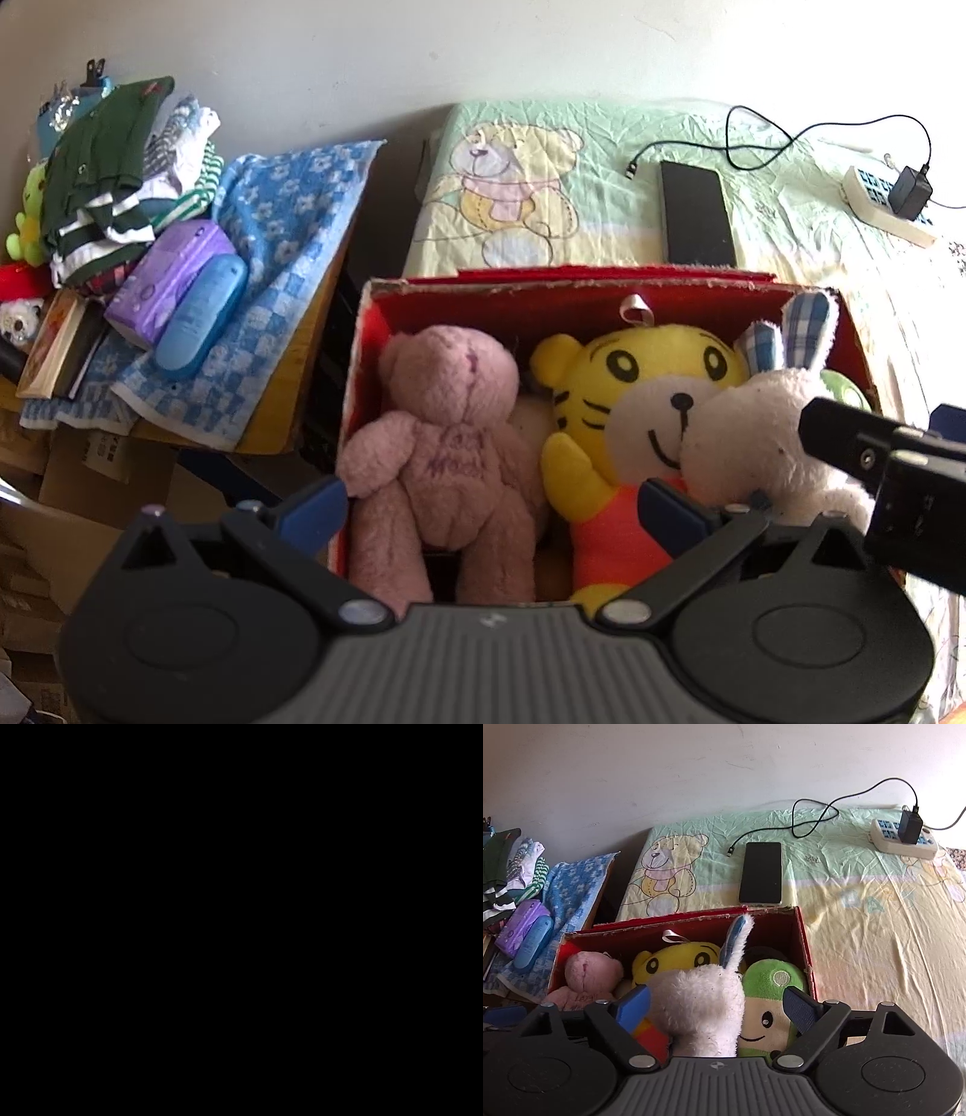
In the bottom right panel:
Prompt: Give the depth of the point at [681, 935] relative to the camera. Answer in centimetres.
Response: approx. 28.1 centimetres

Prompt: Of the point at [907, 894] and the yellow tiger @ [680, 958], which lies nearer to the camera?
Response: the yellow tiger @ [680, 958]

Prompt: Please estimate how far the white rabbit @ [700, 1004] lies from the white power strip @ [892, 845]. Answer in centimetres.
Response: approx. 50.0 centimetres

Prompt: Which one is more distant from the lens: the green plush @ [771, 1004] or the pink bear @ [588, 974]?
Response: the pink bear

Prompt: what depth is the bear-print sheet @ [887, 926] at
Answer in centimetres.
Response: approx. 35.5 centimetres

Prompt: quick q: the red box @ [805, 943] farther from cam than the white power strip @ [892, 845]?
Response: no

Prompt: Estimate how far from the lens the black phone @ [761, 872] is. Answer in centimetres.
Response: approx. 45.1 centimetres

